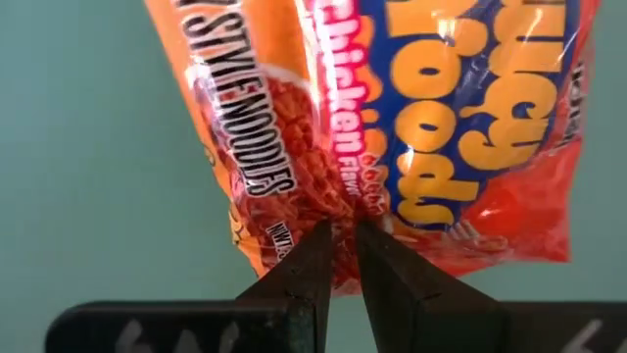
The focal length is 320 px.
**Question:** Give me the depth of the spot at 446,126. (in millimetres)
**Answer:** roughly 79 mm

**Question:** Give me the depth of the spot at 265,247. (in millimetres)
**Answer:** roughly 97 mm

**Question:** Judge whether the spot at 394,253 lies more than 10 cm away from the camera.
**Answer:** no

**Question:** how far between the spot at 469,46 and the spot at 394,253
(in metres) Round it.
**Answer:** roughly 0.05 m

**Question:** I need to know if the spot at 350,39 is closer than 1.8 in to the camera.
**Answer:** no

